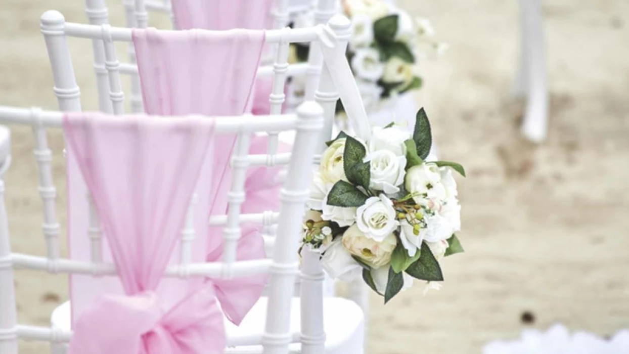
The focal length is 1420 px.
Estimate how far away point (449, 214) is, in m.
1.850
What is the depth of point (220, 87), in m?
1.784
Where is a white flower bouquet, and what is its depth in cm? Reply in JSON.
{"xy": [385, 208], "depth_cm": 181.7}
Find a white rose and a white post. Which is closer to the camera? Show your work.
White rose: pixel (369, 247), depth ≈ 183.1 cm
White post: pixel (46, 186), depth ≈ 164.2 cm
Depths: 164.2 < 183.1
Answer: white post
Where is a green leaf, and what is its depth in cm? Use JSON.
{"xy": [422, 134], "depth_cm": 186.5}
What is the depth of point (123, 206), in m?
1.616
